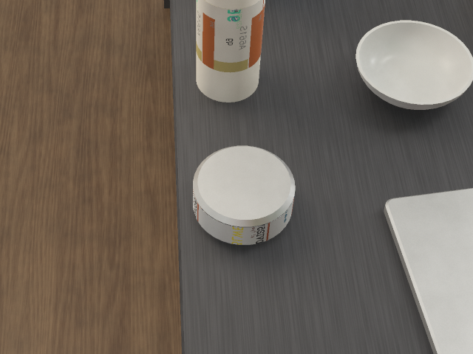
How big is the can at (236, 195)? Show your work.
Actual size: about 8.2 cm
Endpoints: (193, 195), (293, 195)
Size in pixels = 293 - 193 = 100 px
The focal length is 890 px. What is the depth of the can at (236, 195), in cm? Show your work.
Distance from the camera = focal length * actual size / size in pixels = 890 * 8.2 / 100 = 73.0 cm
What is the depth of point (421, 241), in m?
0.734
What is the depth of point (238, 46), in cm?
78.1
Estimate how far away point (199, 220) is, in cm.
74.2
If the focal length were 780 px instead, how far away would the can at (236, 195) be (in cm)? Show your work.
Distance from the camera = focal length * actual size / size in pixels = 780 * 8.2 / 100 = 64.0 cm
